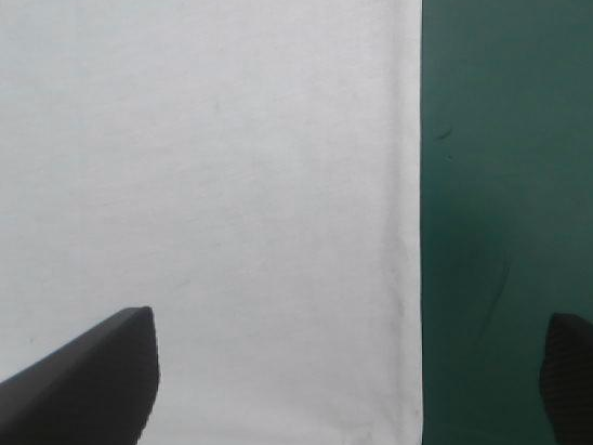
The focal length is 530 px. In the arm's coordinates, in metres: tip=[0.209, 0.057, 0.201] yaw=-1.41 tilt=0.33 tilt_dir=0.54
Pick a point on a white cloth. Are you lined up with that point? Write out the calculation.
White cloth: at (210, 130)
Where the gripper would land: (382, 261)
Gap right in the image ~ -0.081 m
Gap up in the image ~ 0.060 m
Image right, in the arm's axes = (cos(yaw), sin(yaw)) = (cos(-1.41), sin(-1.41)) = (0.160, -0.987)
Image up, in the arm's axes = (-sin(yaw), cos(yaw)) = (0.987, 0.160)
Move = gap right * image right + gap up * image up = -0.081 * (0.160, -0.987) + 0.060 * (0.987, 0.160) = (0.046, 0.090) m
Target = tip + move = (0.209, 0.057) + (0.046, 0.090) = (0.255, 0.147) m
Length of the move = sqrt(0.046**2 + 0.090**2) = 0.101 m
Lined up (within 0.02 m)? 0.101 >= 0.02, so no
